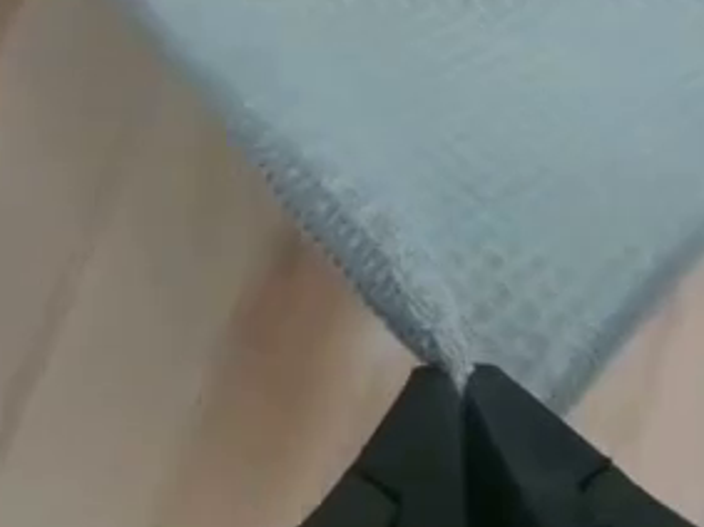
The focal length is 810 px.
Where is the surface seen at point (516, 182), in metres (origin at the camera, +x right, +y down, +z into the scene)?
(0.044, -0.021, 0.213)

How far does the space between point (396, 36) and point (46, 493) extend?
15.6 centimetres

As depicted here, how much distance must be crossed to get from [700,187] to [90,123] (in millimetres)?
174

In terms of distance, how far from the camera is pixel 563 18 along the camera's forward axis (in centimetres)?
23.2

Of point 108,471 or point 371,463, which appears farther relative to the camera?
point 108,471

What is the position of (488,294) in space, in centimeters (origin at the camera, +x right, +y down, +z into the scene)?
(3.4, 0.8, 19.8)

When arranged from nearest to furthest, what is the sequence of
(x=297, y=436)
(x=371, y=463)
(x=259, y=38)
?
(x=371, y=463) < (x=259, y=38) < (x=297, y=436)

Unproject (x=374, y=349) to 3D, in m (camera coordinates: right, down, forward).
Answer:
(0.007, 0.025, 0.236)

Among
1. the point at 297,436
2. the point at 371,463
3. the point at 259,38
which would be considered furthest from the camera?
the point at 297,436

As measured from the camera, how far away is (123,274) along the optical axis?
0.22 metres

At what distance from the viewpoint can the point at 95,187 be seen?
224 mm

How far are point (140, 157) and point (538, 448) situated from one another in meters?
0.17

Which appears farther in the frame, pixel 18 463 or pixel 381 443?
pixel 18 463

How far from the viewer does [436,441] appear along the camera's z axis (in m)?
0.08

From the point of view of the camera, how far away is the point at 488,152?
0.701 feet

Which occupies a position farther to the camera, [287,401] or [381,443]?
[287,401]

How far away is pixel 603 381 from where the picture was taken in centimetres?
24.8

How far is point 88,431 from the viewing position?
0.22 meters

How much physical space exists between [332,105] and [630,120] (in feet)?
0.29

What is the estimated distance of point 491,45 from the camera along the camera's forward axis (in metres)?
0.23

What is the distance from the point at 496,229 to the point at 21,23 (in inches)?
5.57

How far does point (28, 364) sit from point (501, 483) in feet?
0.58

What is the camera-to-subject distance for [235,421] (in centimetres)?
22.7
